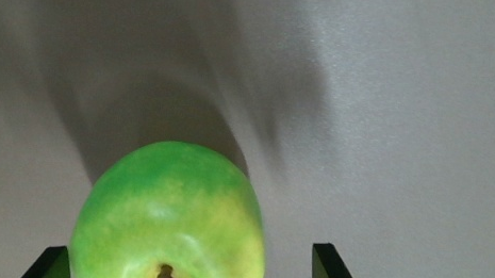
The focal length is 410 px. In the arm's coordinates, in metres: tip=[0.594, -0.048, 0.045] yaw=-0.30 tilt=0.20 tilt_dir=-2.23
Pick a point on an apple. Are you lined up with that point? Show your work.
Apple: at (167, 260)
Going straight down, the gripper lands at: (191, 251)
Gap right in the image ≈ -0.005 m
Gap up in the image ≈ 0.011 m (as if seen from straight overhead; perspective puts the point's pixel below the landing spot)
Image right, in the arm's axes = (cos(yaw), sin(yaw)) = (cos(-0.30), sin(-0.30)) = (0.955, -0.296)
Image up, in the arm's axes = (-sin(yaw), cos(yaw)) = (0.296, 0.955)
Move = gap right × image right + gap up × image up = -0.005 × (0.955, -0.296) + 0.011 × (0.296, 0.955) = (-0.002, 0.012) m
Target = tip + move = (0.594, -0.048) + (-0.002, 0.012) = (0.592, -0.036) m
Distance to move = √((-0.002)² + 0.012²) = 0.012 m
Lined up (within 0.02 m)? 0.012 < 0.02, so yes
